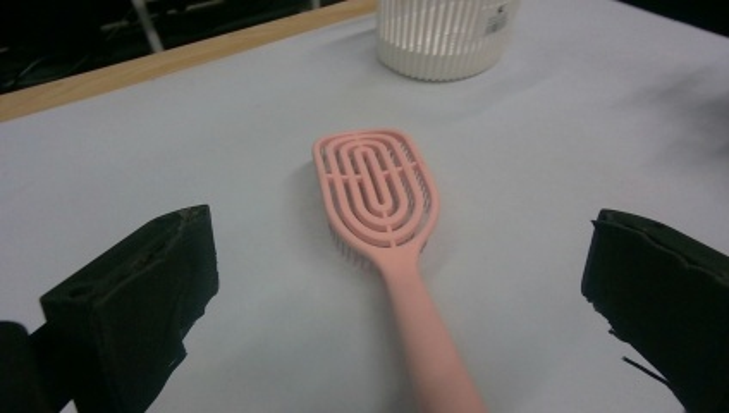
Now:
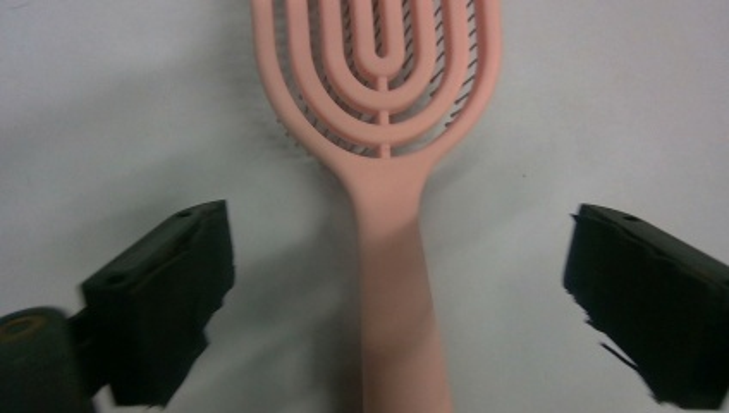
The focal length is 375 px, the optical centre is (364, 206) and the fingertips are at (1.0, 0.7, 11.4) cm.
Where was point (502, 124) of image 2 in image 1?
[462, 236]
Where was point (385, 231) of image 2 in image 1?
[402, 281]
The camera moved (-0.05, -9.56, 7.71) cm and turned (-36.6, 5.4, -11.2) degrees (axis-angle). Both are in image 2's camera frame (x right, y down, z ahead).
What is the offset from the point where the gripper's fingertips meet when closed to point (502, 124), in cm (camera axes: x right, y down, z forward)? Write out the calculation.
Same point in image 1: (462, 236)
Lens distortion: small
Without the rotation = (462, 236) rotated by (36.6, -5.4, 11.2) degrees = (454, -5)
Parallax in y = -5 - 124 = -129 px
Pixels from centre = -5 - 206 = -211 px
Depth = (focal length * move down - pixels from centre * move ahead) / parallax = (375 * (-9.56) - (-211) * 7.71) / (-129) = (-3585 - (-1626.81)) / (-129) = -1958.19 / (-129) = 15.2 cm
Right of the camera = (x - centre x) * depth / focal length = (502 - 364) * 15.2 / 375 = 5.6 cm
Down from the camera = (y - centre y) * depth / focal length = (124 - 206) * 15.2 / 375 = -3.3 cm
Offset = (right, down, depth) - fingertips = (5.6, -3.3, 15.2) - (1.0, 0.7, 11.4) = (4.6, -4.0, 3.8) cm
If I closed now, would that point be between the fingertips? no
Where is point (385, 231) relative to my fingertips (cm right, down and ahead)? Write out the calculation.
Same point in image 1: (402, 281)
Lens distortion: small
Without the rotation = (402, 281) rotated by (36.6, -5.4, 11.2) degrees = (376, 34)
Parallax in y = 34 - 231 = -197 px
Pixels from centre = 34 - 206 = -172 px
Depth = (focal length * move down - pixels from centre * move ahead) / parallax = (375 * (-9.56) - (-172) * 7.71) / (-197) = (-3585 - (-1326.12)) / (-197) = -2258.88 / (-197) = 11.5 cm
Right of the camera = (x - centre x) * depth / focal length = (385 - 364) * 11.5 / 375 = 0.6 cm
Down from the camera = (y - centre y) * depth / focal length = (231 - 206) * 11.5 / 375 = 0.8 cm
Offset = (right, down, depth) - fingertips = (0.6, 0.8, 11.5) - (1.0, 0.7, 11.4) = (-0.4, 0.1, 0.1) cm
If I closed now, would that point be between the fingertips? yes
